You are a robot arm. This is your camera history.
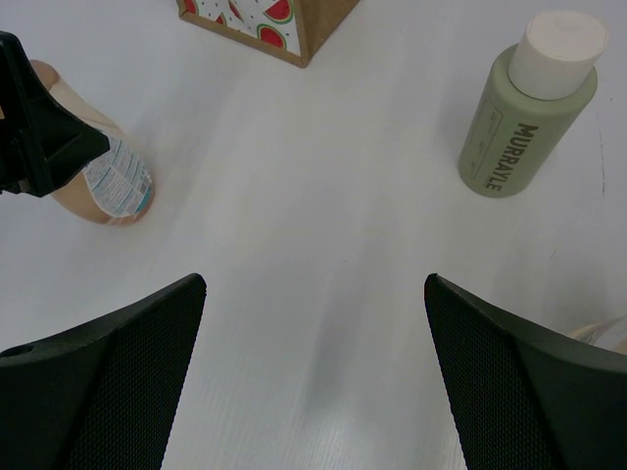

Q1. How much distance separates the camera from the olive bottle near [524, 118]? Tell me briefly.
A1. Somewhere near 26.4cm.

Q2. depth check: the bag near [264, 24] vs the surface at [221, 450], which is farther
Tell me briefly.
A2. The bag near [264, 24].

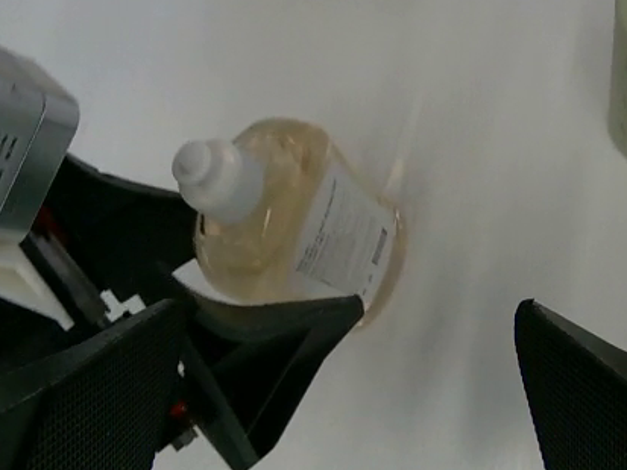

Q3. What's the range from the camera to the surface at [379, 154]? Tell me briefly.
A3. Roughly 40.3cm.

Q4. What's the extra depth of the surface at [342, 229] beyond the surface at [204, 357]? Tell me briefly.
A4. Around 9.5cm deeper.

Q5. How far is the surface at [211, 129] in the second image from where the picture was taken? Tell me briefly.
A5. Maybe 47.3cm.

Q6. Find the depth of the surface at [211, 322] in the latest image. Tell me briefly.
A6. Estimated at 17.9cm.

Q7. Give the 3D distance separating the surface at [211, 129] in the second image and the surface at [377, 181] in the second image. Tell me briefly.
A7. Roughly 15.1cm.

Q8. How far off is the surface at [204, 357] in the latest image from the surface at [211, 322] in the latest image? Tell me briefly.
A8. About 1.6cm apart.

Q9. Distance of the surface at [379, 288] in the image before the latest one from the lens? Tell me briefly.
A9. About 34.5cm.

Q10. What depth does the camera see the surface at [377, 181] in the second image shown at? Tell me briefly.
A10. About 39.9cm.

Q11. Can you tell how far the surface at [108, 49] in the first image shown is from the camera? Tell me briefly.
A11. About 52.6cm.

